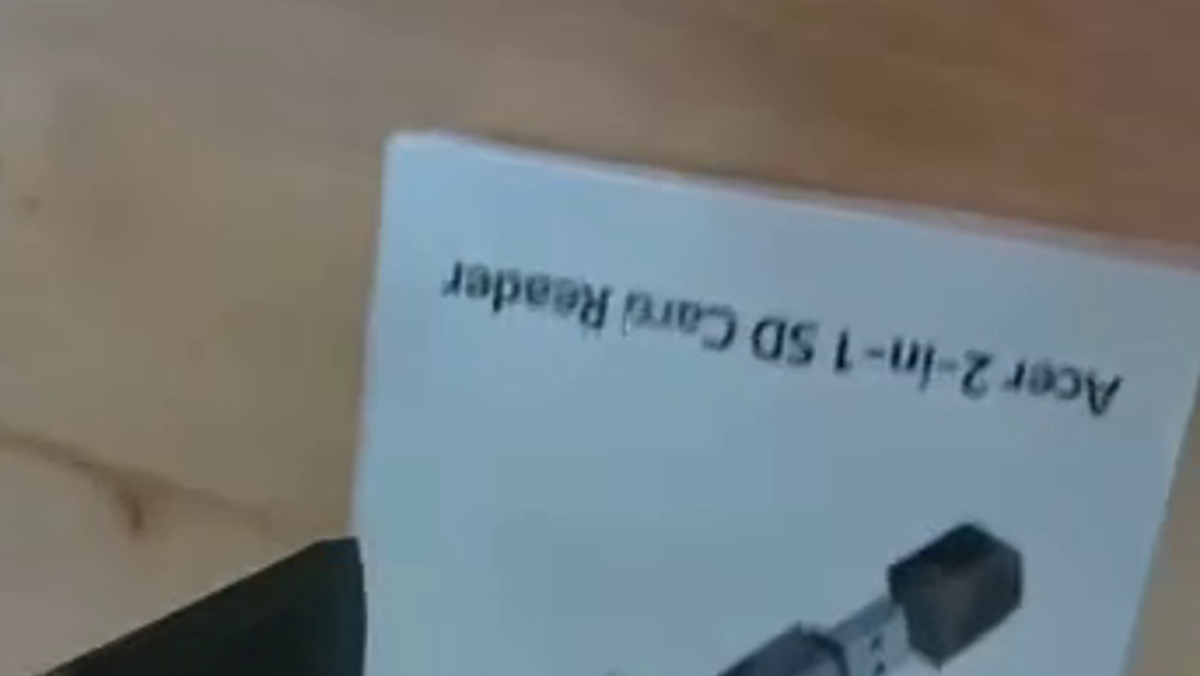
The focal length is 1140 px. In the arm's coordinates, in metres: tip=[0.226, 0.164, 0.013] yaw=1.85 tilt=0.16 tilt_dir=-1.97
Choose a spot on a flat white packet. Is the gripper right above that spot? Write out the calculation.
Flat white packet: at (771, 604)
Going straight down, the gripper lands at: (829, 518)
Gap right in the image ≈ -0.007 m
Gap up in the image ≈ -0.011 m
Image right, in the arm's axes = (cos(yaw), sin(yaw)) = (cos(1.85), sin(1.85)) = (-0.276, 0.961)
Image up, in the arm's axes = (-sin(yaw), cos(yaw)) = (-0.961, -0.276)
Move = gap right · image right + gap up · image up = -0.007 · (-0.276, 0.961) + (-0.011) · (-0.961, -0.276) = (0.013, -0.004) m
New position = tip + move = (0.226, 0.164) + (0.013, -0.004) = (0.239, 0.160) m
Distance to move = √(0.013² + (-0.004)²) = 0.014 m
Lined up (within 0.02 m)? 0.014 < 0.02, so yes
